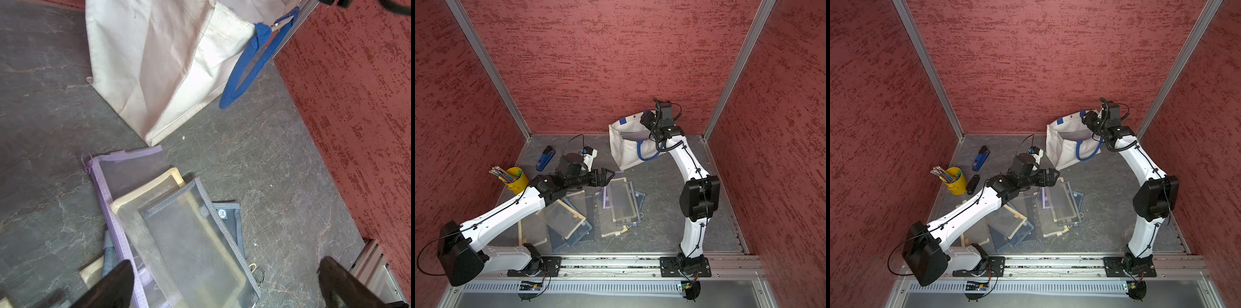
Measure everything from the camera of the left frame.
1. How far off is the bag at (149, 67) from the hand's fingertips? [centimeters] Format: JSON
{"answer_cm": 25.9}
